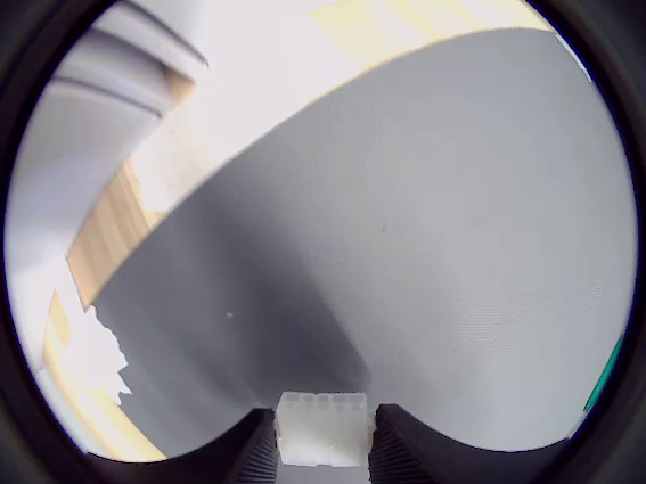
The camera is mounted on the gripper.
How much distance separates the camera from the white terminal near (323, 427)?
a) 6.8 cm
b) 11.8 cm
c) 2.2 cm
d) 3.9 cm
a)
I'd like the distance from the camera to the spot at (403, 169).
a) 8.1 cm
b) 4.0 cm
a)
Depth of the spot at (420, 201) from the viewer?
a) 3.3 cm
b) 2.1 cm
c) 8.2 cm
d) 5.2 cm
c)
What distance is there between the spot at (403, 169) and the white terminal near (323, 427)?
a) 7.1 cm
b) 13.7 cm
a)
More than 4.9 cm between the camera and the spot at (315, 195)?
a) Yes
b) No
a)
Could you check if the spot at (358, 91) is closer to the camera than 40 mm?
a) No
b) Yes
a)
